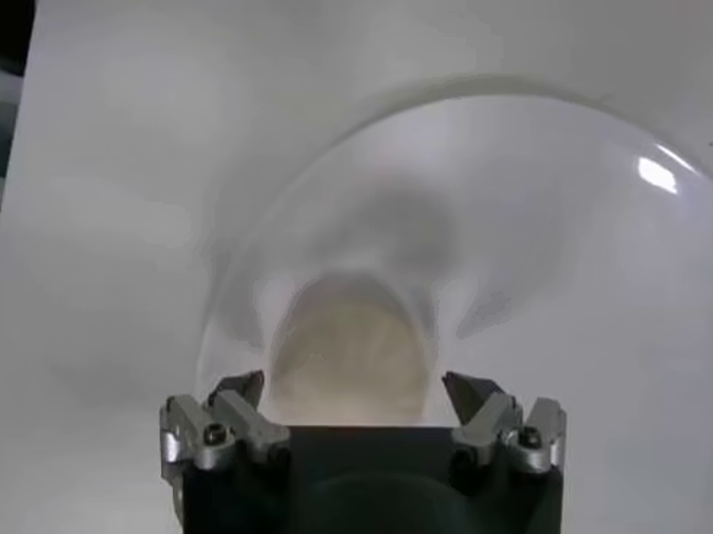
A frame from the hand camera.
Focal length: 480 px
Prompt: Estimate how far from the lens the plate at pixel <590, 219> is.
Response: 26.9cm

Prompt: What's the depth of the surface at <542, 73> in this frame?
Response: 28.1cm

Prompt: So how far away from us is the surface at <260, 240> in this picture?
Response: 24.3cm

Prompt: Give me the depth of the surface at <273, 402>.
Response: 26.5cm

